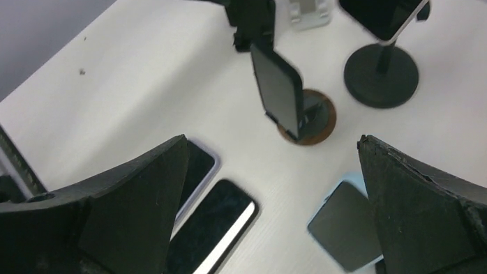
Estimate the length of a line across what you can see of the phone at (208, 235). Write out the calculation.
Actual span ≈ 7.5 cm
Edges: (187, 219), (229, 251)
Span in pixels = √((229 - 187)² + (251 - 219)²) = 53 px
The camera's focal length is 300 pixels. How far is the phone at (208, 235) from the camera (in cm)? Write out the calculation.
Depth = focal length · actual span / span in pixels = 300 · 7.5 / 53 = 42.5 cm
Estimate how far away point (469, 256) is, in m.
0.065
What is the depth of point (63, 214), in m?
0.062
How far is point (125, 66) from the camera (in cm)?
57.2
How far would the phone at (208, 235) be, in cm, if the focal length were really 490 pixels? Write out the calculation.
Depth = focal length · actual span / span in pixels = 490 · 7.5 / 53 = 69.3 cm
